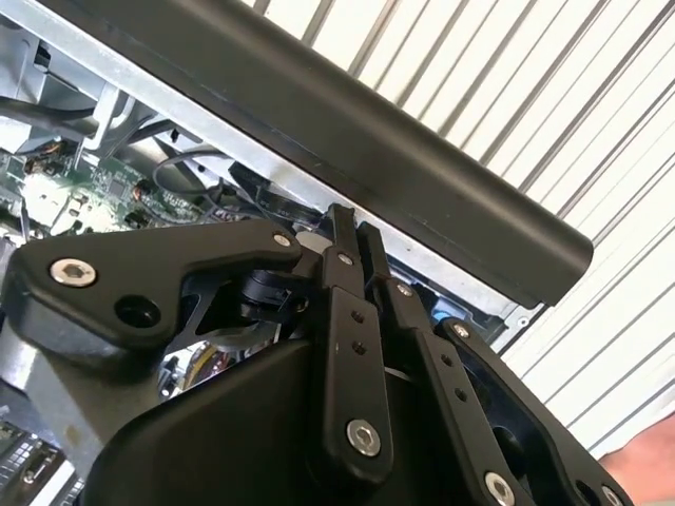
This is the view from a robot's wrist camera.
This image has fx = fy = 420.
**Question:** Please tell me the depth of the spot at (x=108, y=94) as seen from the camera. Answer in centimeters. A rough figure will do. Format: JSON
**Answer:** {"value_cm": 16}

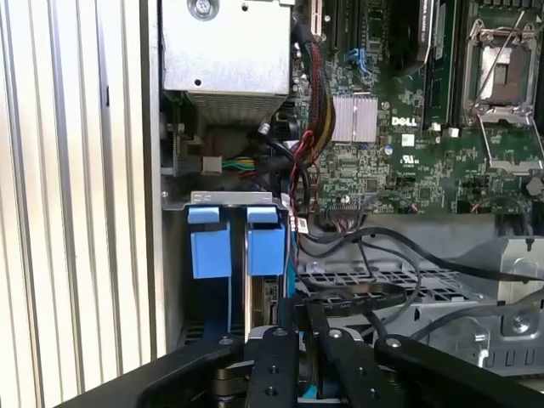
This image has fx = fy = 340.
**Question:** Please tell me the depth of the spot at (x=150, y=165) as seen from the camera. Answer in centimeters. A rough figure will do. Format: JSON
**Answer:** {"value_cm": 16}

